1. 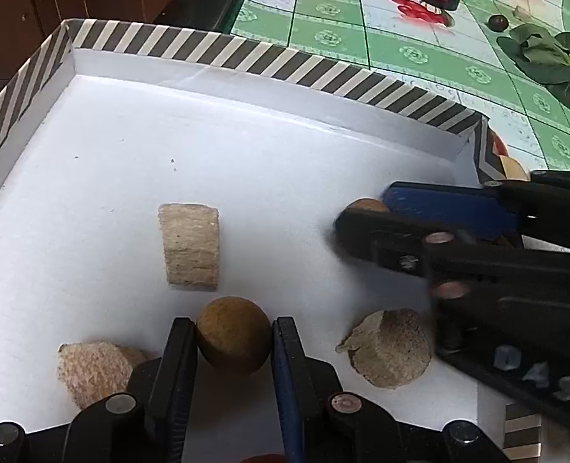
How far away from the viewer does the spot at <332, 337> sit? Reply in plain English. It's about 0.140 meters away.
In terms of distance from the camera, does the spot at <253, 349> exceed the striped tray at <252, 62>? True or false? False.
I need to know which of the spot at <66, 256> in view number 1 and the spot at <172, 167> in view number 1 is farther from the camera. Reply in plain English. That's the spot at <172, 167> in view number 1.
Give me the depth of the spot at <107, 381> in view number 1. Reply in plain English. The camera is 0.098 meters from the spot at <107, 381> in view number 1.
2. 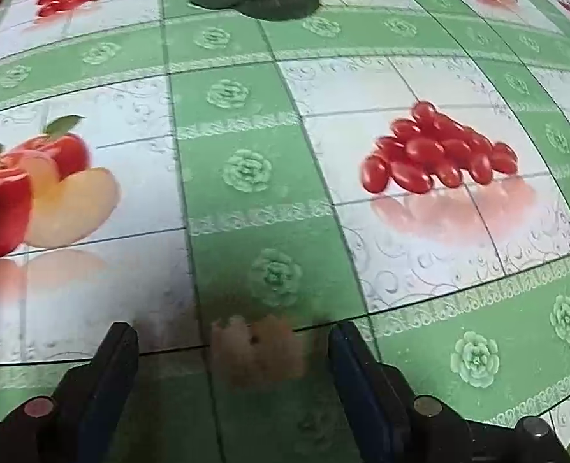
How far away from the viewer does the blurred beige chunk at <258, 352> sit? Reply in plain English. It's 0.126 meters away.
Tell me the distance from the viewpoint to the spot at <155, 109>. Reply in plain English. 0.174 meters, roughly.
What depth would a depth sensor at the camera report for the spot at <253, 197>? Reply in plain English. 0.154 meters or so.
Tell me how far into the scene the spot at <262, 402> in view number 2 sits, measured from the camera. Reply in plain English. I'd say 0.118 meters.
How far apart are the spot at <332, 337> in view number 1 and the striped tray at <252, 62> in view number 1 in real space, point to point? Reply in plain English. It's about 0.127 meters.
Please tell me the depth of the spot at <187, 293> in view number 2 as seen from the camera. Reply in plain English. Maybe 0.133 meters.
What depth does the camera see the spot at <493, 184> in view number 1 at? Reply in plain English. 0.135 meters.
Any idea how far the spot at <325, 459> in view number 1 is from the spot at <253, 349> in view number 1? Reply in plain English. It comes to 0.046 meters.
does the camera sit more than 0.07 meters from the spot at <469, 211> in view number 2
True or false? True.
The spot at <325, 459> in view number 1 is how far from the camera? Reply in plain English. The spot at <325, 459> in view number 1 sits about 0.070 meters away.
